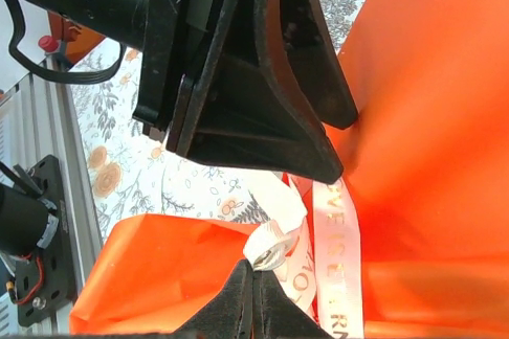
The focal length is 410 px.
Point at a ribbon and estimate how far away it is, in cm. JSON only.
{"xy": [335, 251], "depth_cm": 21.3}
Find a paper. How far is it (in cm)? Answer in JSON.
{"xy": [468, 127], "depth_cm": 19.3}
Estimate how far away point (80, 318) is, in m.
0.27
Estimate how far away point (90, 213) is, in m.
0.43
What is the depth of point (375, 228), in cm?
22.7
